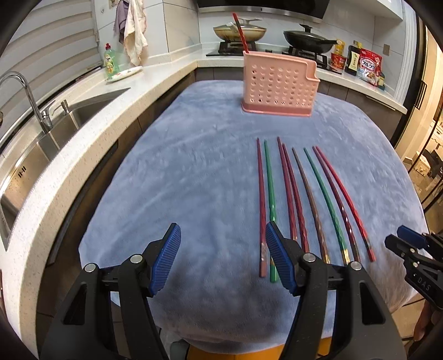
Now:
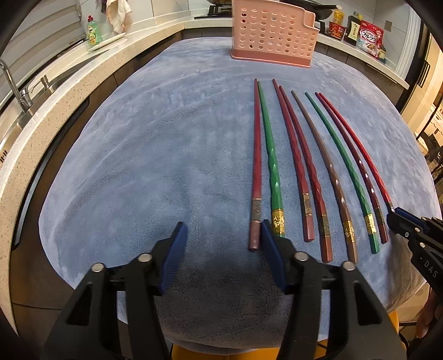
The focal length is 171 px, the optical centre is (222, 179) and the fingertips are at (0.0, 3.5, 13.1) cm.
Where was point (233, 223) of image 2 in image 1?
[245, 258]
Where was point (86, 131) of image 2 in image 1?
[121, 176]
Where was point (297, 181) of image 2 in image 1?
[290, 228]
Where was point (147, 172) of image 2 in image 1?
[183, 221]
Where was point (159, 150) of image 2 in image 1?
[191, 205]
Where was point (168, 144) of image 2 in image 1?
[198, 201]
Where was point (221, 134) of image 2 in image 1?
[237, 193]
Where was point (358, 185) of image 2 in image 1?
[338, 227]
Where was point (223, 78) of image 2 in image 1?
[236, 137]
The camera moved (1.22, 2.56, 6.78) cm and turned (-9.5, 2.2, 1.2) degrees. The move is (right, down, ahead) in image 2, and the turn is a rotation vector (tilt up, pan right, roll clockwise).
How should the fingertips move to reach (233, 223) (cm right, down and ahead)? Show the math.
Same point in image 1: (245, 258)
Lens distortion: small
Without the rotation = (245, 258) rotated by (9.5, -2.2, -1.2) degrees = (238, 225)
Parallax in x = 238 − 233 = 5 px, too small to triangulate
Depth ≈ 12.3 cm
Right of the camera = (x − centre x) × depth / focal length = (233 − 222) × 12.3 / 171 = 0.8 cm
Down from the camera = (y − centre y) × depth / focal length = (223 − 179) × 12.3 / 171 = 3.2 cm
From the fingertips = (right, down, depth) − fingertips = (0.8, 3.2, 12.3) − (0.0, 3.5, 13.1) = (0.8, -0.3, -0.8) cm
Between the fingers? yes
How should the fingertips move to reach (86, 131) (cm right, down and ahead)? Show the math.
Same point in image 1: (121, 176)
Lens distortion: too large to triangulate
Depth ≈ 18.5 cm
Right of the camera ≈ -20.0 cm
Down from the camera ≈ -7.1 cm
From the fingertips = (right, down, depth) − fingertips = (-20.0, -7.1, 18.5) − (0.0, 3.5, 13.1) = (-20.0, -10.6, 5.4) cm
Between the fingers? no
